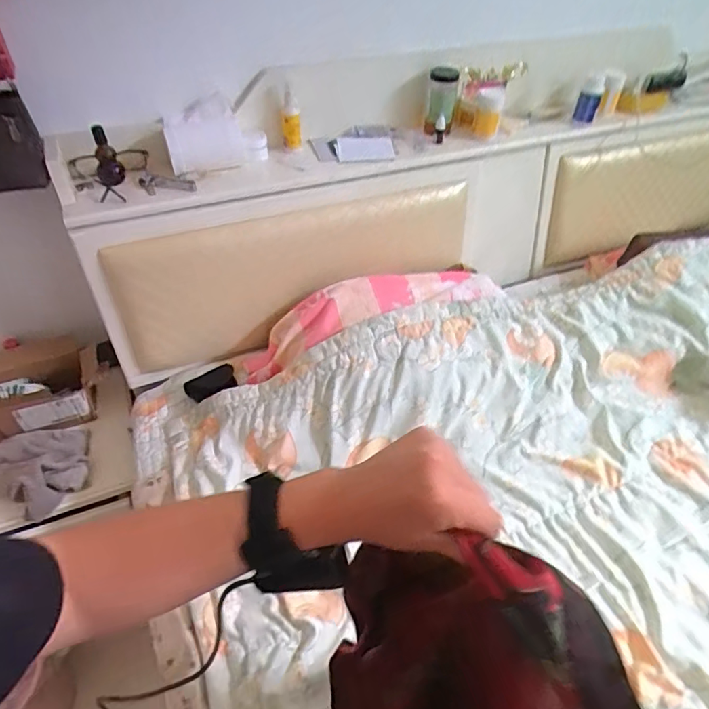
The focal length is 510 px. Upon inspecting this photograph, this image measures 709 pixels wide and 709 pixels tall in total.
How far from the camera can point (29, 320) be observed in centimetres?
108.2

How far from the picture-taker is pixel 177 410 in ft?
3.208

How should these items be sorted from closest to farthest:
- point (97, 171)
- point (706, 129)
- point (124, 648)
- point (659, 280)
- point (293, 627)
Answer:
point (293, 627) < point (124, 648) < point (97, 171) < point (659, 280) < point (706, 129)

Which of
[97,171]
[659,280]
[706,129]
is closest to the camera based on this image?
[97,171]

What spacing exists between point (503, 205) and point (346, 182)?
388 millimetres

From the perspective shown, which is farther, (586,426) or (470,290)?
(470,290)

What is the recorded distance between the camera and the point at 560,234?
1.255 metres

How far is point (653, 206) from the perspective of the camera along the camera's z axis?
132.6 centimetres

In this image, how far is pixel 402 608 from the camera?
1.226ft

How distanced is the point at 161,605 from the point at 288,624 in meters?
0.421

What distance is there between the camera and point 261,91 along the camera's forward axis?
103.6cm

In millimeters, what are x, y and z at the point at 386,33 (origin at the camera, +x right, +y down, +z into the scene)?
(62, -633, 1015)

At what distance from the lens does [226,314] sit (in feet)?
3.256

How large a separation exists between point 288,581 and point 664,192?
1387 millimetres

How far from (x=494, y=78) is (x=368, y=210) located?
46.4cm

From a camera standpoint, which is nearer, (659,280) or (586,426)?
(586,426)

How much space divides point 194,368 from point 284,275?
0.832ft

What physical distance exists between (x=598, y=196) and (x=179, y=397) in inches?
41.85

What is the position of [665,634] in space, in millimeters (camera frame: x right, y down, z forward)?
(429, 387, 710)

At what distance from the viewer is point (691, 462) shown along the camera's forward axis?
2.931 feet

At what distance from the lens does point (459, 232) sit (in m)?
1.124

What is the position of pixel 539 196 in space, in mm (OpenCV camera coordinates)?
(426, -362, 1184)

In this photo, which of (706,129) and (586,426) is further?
(706,129)
